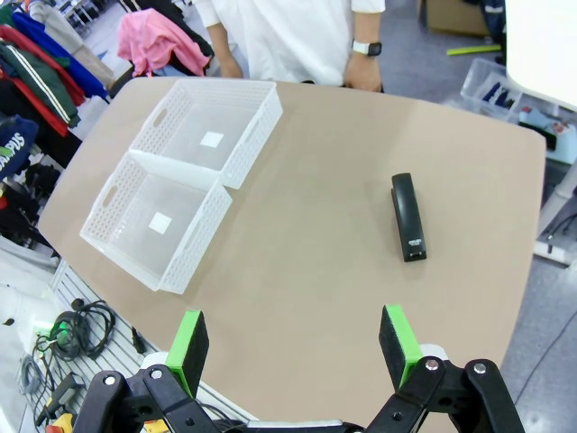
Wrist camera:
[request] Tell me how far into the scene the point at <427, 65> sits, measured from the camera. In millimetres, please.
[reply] It's roughly 1730 mm from the lens.
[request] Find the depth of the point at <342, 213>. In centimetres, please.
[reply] About 50.6 cm from the camera.
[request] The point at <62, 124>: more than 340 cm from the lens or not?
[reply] No
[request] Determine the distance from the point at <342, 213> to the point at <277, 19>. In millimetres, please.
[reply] roughly 462 mm
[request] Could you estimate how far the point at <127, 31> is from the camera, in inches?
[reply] Looks like 77.4 in.
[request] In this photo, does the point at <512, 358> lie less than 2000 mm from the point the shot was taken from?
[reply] Yes
